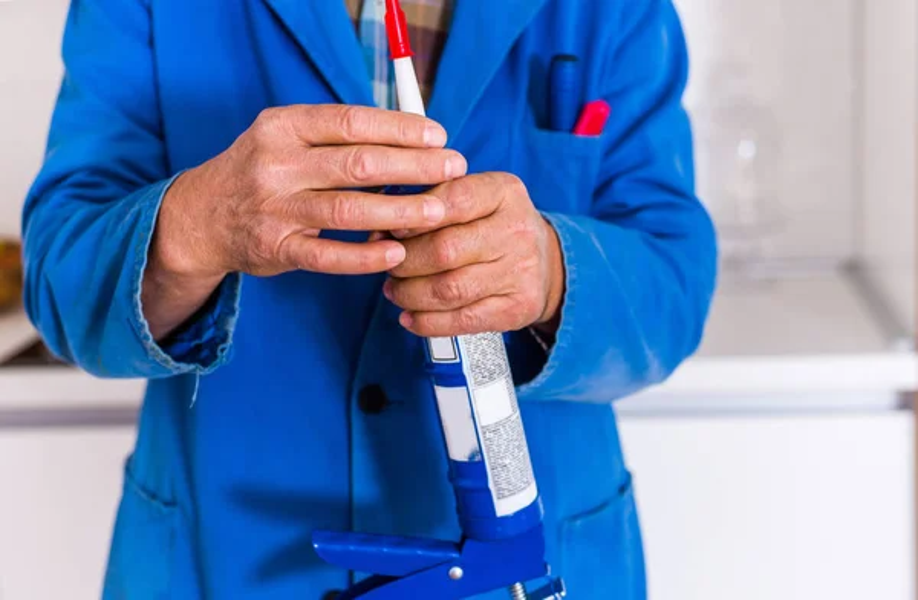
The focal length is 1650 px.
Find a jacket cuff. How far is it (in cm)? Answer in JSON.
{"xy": [199, 328], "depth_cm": 99.4}
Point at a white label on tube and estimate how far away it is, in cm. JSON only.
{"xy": [499, 423], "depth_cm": 91.8}
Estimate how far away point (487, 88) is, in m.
1.052
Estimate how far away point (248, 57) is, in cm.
105.5
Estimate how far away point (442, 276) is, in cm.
88.7
